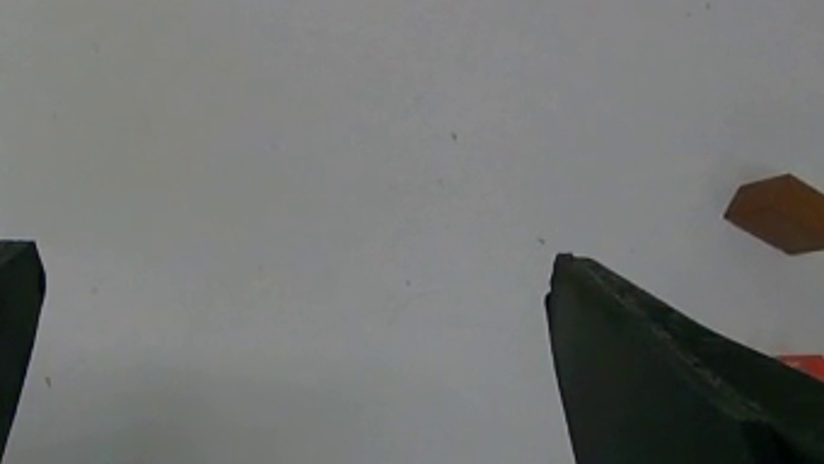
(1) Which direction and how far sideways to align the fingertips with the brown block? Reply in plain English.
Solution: I need to move sideways to line up with the brown block, and the move is 0.232 metres right.
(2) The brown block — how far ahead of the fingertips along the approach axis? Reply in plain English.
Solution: Moving straight along its axis, the tool tip reaches the level of the brown block after 0.198 metres.
